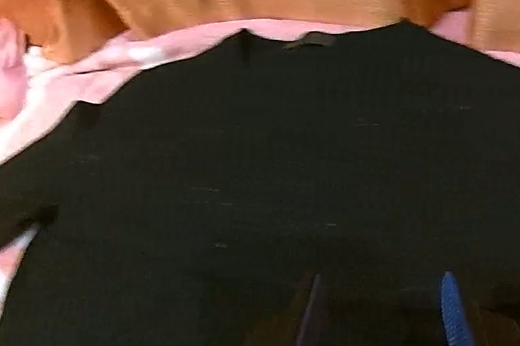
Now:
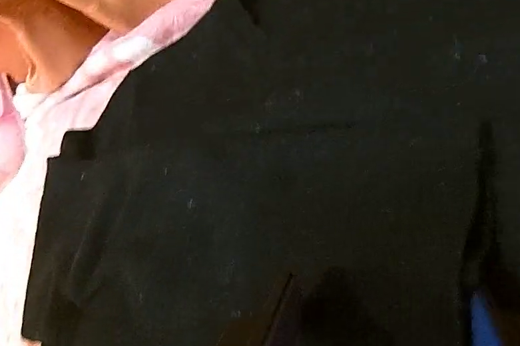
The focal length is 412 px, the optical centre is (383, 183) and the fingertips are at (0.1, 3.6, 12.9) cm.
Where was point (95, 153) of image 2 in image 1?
[96, 126]
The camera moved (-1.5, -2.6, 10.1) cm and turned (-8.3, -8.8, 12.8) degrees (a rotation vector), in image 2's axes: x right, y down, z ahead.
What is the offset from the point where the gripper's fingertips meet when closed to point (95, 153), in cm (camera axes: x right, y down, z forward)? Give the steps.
Same point in image 1: (96, 126)
Lens distortion: too large to triangulate
Depth ≈ 25.2 cm
Right of the camera ≈ -21.6 cm
Down from the camera ≈ -2.3 cm
Offset = (right, down, depth) − fingertips = (-21.6, -2.3, 25.2) − (0.1, 3.6, 12.9) = (-21.7, -5.9, 12.3) cm
Between the fingers? no
